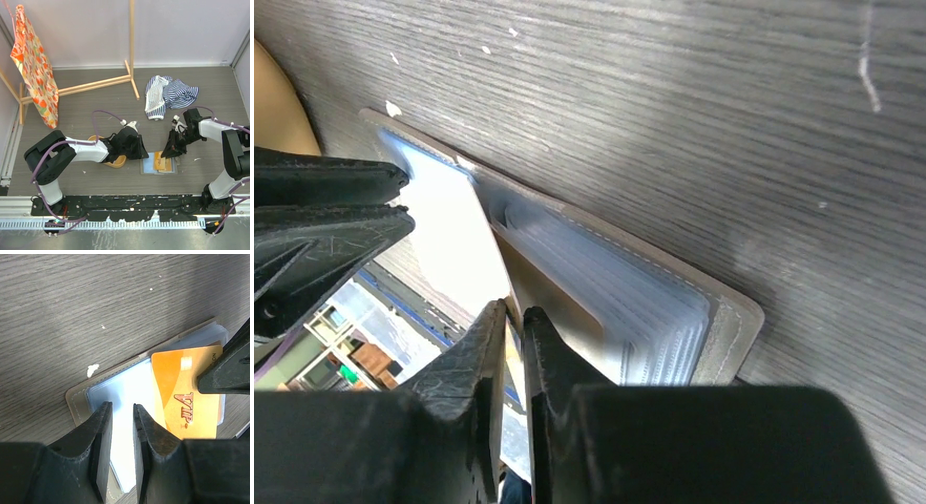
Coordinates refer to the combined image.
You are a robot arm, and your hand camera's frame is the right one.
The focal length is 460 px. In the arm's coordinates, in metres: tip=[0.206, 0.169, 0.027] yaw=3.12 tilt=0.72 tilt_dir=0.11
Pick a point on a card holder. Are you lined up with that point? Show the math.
Card holder: at (641, 299)
Spot straight below the gripper: (547, 280)
Gap right in the picture ≈ 0.033 m
Gap up in the picture ≈ 0.022 m (as if seen from straight overhead; perspective puts the point's pixel below the landing spot)
Picture right, in the arm's axes = (cos(yaw), sin(yaw)) = (cos(3.12), sin(3.12)) = (-1.000, 0.022)
Picture up, in the arm's axes = (-sin(yaw), cos(yaw)) = (-0.022, -1.000)
Move = gap right × picture right + gap up × picture up = 0.033 × (-1.000, 0.022) + 0.022 × (-0.022, -1.000) = (-0.033, -0.021) m
Target = tip + move = (0.206, 0.169) + (-0.033, -0.021) = (0.173, 0.148) m
Length of the move = √((-0.033)² + (-0.021)²) = 0.039 m
Lined up (within 0.02 m)? 0.039 ≥ 0.02, so no
